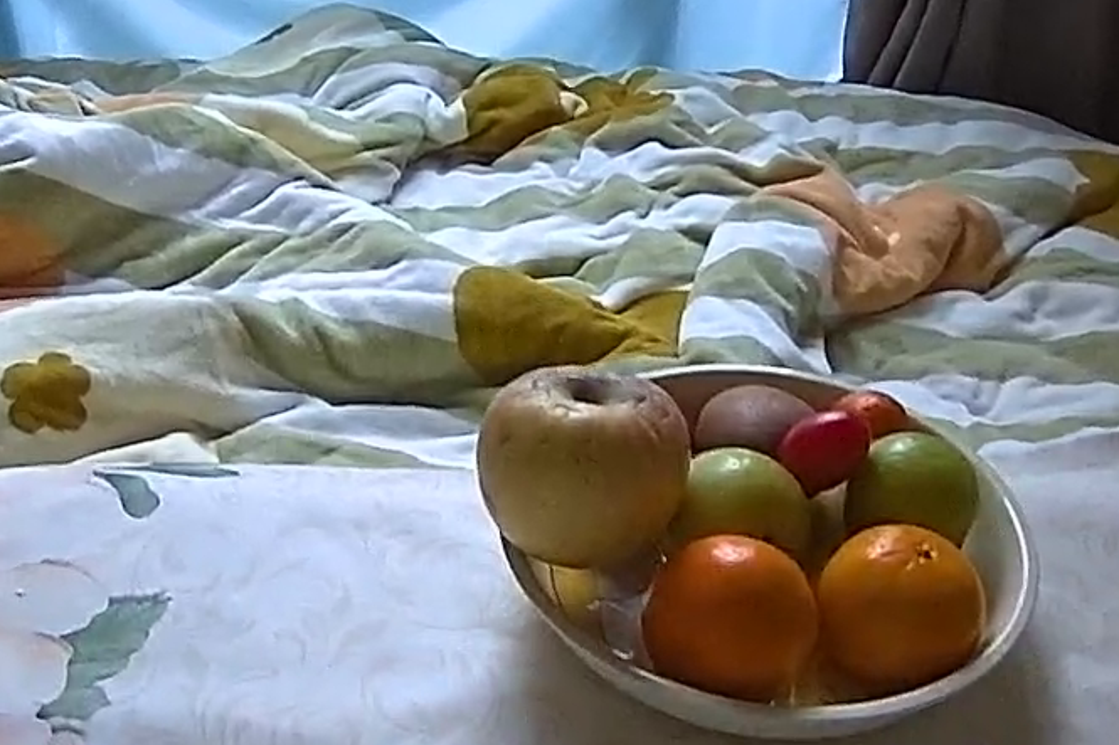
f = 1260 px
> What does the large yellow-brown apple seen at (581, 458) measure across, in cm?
6.7
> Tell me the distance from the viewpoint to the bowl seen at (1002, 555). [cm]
44.0
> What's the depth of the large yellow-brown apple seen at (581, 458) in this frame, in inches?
15.4
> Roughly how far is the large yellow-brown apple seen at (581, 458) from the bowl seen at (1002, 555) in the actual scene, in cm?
17.1
